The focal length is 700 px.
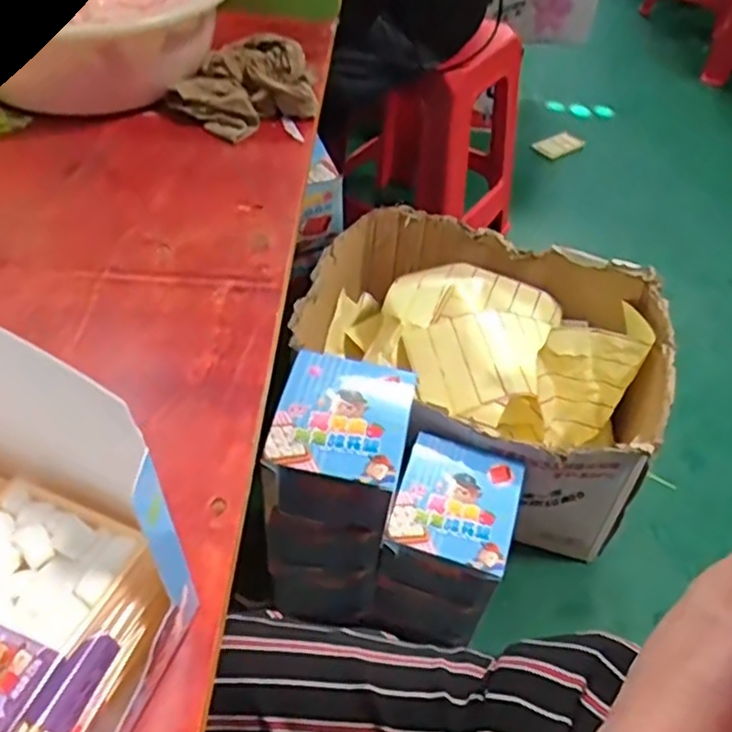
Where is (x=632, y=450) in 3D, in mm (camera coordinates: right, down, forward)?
(336, 106, 885)

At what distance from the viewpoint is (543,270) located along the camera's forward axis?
119.9 cm

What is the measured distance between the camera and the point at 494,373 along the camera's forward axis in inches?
42.11

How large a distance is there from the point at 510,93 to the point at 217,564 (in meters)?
1.289

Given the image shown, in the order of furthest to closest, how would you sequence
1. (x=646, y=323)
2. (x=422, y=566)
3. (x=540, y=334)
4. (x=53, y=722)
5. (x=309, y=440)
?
(x=540, y=334) → (x=646, y=323) → (x=422, y=566) → (x=309, y=440) → (x=53, y=722)

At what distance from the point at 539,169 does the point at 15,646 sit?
1.964m

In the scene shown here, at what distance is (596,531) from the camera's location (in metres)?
1.051

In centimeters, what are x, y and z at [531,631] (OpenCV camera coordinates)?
(25.5, 40.7, 107.7)

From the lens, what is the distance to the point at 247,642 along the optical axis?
51.3 centimetres

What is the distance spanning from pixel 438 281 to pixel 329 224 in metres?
0.213

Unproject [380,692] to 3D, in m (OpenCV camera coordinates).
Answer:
(0.010, 0.222, 0.476)

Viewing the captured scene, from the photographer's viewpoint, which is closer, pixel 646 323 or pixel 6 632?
pixel 6 632

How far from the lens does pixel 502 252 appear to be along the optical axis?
1207 millimetres

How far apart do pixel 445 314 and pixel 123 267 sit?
723 millimetres

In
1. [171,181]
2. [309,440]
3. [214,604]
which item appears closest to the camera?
[214,604]

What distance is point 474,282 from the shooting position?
1206mm

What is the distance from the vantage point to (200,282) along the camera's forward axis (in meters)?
0.493

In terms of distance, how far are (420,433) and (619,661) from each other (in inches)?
19.01

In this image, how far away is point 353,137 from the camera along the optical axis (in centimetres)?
173.4

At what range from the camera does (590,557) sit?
1.101m

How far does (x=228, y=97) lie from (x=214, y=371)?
305 mm

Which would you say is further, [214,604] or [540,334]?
[540,334]

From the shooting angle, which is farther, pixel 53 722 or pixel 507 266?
pixel 507 266
